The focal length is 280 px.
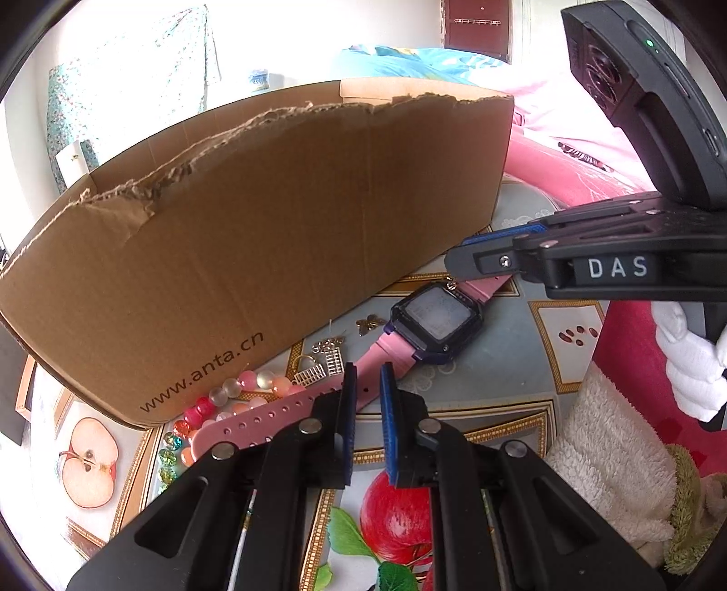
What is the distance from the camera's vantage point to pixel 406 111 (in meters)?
0.094

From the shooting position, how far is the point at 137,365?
8.4 centimetres

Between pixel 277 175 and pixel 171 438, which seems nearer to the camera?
pixel 277 175

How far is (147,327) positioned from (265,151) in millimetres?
74

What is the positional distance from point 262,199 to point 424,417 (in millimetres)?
90

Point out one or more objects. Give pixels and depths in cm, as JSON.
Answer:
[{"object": "watch", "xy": [433, 320], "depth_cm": 13.6}, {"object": "tablecloth", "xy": [513, 377], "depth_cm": 12.6}, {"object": "cardboard box", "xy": [272, 237], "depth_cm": 9.6}]

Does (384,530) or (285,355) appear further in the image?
(285,355)

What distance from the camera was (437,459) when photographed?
6.7cm

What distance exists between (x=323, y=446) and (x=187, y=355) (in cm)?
7.0

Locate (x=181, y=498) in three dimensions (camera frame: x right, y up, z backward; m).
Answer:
(-0.047, -0.049, -0.047)

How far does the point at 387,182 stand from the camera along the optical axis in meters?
0.114

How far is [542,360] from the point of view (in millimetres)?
131

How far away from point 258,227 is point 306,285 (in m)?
0.039

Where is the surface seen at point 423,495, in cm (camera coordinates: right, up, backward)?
(2.4, -7.6, -9.2)

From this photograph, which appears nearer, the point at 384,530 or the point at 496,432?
the point at 384,530

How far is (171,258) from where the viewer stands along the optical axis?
0.073m

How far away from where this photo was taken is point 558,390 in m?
0.118

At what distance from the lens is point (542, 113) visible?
14.49 inches
